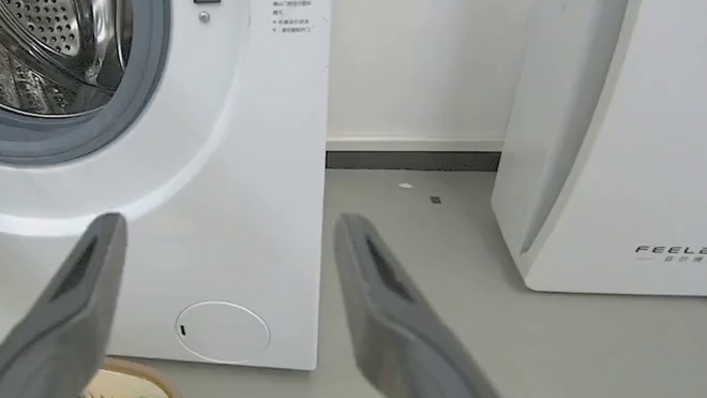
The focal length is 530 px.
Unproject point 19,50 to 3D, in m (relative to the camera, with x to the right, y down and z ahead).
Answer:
(-0.498, -0.228, 0.705)

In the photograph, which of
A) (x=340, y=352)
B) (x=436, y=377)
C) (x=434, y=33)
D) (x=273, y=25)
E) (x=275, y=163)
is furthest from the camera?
(x=434, y=33)

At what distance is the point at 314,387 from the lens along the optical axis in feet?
2.219

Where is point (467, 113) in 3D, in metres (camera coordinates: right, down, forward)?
(0.198, -0.156, 1.029)

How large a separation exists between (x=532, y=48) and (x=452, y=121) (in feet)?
0.878

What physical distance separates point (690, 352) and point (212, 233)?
2.092 feet

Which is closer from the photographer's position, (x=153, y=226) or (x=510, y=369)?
(x=153, y=226)

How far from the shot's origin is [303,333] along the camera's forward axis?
24.22 inches

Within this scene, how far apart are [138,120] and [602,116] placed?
502 millimetres

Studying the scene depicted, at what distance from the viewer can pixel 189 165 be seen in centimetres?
48.9

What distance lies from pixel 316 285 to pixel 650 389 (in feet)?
1.444

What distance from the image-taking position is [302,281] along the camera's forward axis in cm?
56.7

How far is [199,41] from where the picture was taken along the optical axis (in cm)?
42.7

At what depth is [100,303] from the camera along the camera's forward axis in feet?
0.277

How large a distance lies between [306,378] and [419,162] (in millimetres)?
531

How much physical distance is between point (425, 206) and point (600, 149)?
1.216ft

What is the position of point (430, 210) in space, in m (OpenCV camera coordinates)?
(0.130, 0.020, 1.003)

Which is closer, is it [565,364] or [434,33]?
[565,364]

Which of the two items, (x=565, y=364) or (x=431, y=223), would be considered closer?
(x=565, y=364)

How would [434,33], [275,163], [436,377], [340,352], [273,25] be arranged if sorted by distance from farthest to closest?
[434,33], [340,352], [275,163], [273,25], [436,377]

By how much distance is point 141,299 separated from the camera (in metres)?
0.577

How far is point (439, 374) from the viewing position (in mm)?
78

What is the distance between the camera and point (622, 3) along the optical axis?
61.9cm
